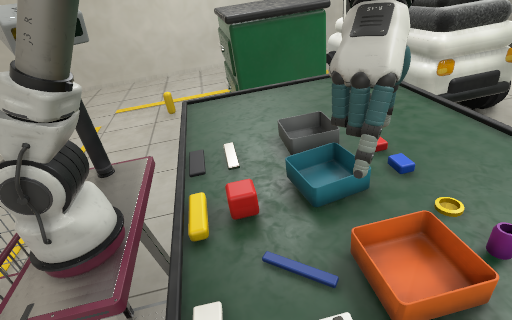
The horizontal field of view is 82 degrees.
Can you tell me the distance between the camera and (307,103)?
1.022m

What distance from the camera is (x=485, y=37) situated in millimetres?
2156

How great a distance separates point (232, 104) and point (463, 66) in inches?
81.15

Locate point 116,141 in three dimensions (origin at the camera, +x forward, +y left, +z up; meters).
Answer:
(3.206, 1.523, 0.202)

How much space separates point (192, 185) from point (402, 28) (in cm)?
53.3

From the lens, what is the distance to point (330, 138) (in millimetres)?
727

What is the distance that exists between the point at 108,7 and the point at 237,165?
527.5 cm

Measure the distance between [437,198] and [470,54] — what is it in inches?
92.56

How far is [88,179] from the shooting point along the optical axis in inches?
33.55

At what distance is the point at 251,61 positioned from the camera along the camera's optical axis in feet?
6.364

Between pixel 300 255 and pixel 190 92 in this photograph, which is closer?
pixel 300 255

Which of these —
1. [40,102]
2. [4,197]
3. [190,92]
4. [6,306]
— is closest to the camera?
[40,102]

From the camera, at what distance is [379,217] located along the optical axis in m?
0.522

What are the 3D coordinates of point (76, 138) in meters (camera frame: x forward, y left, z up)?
(3.433, 2.098, 0.251)

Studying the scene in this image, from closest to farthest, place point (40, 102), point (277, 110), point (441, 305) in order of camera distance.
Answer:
point (441, 305)
point (40, 102)
point (277, 110)

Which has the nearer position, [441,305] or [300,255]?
[441,305]

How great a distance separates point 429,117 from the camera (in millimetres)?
817

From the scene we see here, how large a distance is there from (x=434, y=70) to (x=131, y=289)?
2.503 m

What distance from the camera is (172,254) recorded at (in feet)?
1.613

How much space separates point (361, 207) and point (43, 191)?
0.544m

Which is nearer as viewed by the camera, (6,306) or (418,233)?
(418,233)

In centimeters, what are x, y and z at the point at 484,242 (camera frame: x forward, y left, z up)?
(44.9, -35.0, -12.6)

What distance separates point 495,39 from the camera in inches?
85.52
